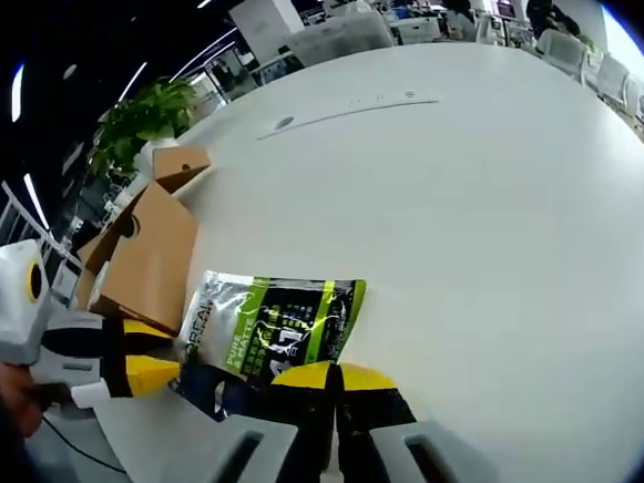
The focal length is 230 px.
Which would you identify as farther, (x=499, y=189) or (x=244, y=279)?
(x=244, y=279)

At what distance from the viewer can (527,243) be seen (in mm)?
107

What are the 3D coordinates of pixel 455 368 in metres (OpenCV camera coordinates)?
(0.067, 0.064, 0.091)

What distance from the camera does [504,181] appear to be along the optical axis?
13.9cm

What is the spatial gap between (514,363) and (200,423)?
0.215 m

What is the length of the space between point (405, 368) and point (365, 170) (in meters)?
0.167

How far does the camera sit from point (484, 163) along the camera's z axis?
0.156m

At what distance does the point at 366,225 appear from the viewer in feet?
0.550

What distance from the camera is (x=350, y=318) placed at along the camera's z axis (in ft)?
0.422

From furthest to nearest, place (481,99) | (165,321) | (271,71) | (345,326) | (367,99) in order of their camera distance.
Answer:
1. (271,71)
2. (367,99)
3. (481,99)
4. (165,321)
5. (345,326)

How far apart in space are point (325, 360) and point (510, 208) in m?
0.160

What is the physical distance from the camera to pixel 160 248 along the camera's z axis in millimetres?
197

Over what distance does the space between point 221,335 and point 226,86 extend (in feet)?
20.548

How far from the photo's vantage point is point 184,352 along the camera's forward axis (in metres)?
0.162

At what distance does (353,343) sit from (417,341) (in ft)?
0.119

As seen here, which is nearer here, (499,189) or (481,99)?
(499,189)

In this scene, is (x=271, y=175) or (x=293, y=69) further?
(x=293, y=69)

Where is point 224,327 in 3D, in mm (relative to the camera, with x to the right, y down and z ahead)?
(-76, 65, 161)

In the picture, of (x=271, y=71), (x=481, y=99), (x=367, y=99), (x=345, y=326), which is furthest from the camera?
(x=271, y=71)

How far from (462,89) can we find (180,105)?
2.086 feet

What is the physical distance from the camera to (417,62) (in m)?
0.380

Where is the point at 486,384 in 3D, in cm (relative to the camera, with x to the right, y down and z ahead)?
(8.1, 7.1, 7.8)

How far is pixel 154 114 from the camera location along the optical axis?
440 mm
